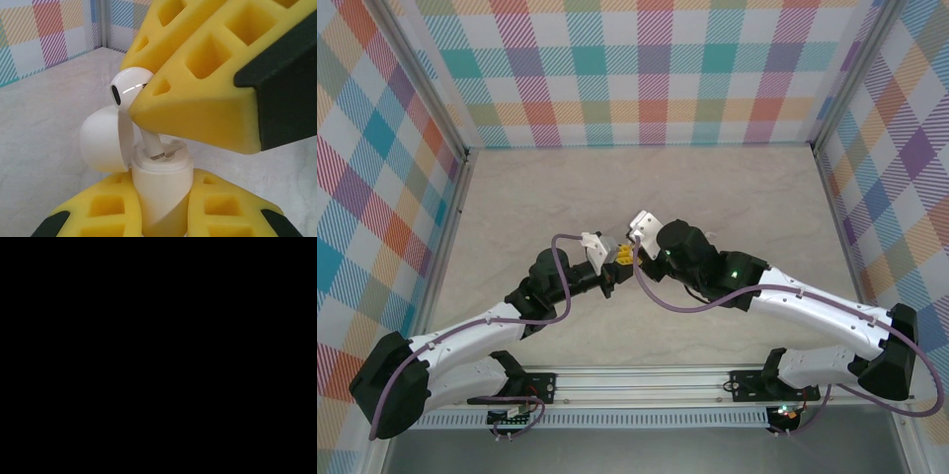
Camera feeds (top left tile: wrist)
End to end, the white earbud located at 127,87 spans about 0.5 inches.
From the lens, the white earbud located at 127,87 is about 2.7 inches away.
